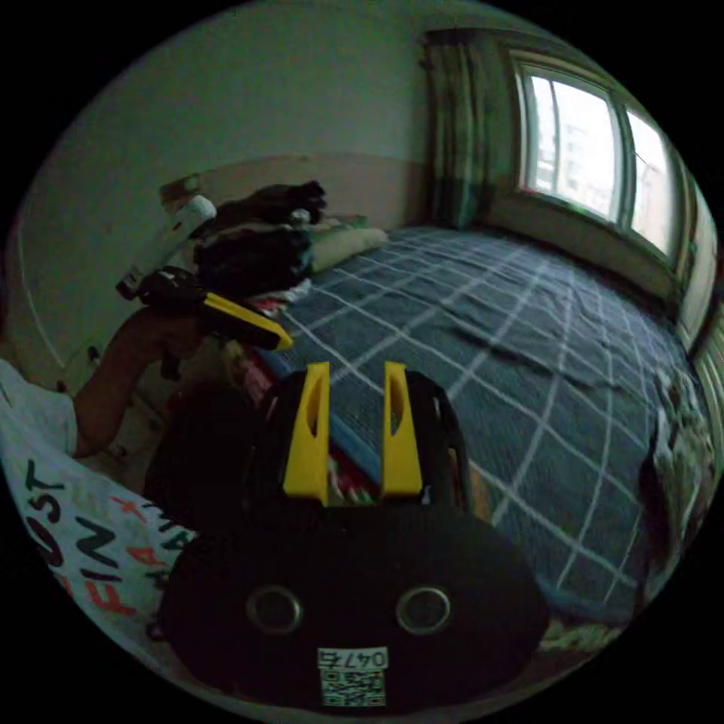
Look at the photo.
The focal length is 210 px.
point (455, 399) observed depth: 21.3 cm
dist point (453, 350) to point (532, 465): 16.7 cm
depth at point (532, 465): 15.0 cm
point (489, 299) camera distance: 36.5 cm
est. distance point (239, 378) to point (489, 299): 44.5 cm
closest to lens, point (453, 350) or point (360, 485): point (360, 485)
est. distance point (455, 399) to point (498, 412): 5.0 cm
